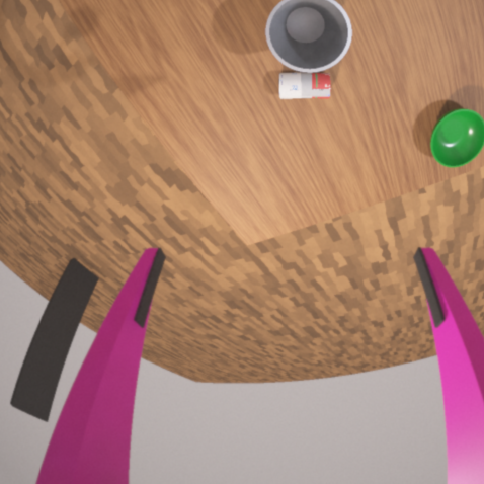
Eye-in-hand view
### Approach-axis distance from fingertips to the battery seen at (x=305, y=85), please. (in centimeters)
About 26.1 cm

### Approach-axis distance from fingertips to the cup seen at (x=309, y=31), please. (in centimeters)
About 29.0 cm

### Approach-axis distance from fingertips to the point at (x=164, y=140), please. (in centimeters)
About 29.9 cm

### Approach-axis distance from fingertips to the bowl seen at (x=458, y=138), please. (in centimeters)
About 28.3 cm

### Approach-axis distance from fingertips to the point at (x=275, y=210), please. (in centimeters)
About 29.3 cm

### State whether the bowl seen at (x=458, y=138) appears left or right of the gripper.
Right

